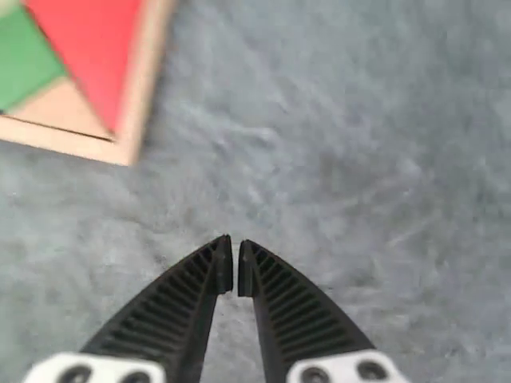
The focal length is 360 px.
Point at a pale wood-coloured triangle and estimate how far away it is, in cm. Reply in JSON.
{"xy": [59, 107], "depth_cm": 16.4}
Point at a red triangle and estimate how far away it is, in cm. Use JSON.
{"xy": [89, 32], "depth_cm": 15.9}
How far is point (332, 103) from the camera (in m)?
0.185
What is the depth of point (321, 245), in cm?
20.2
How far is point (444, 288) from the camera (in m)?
0.213
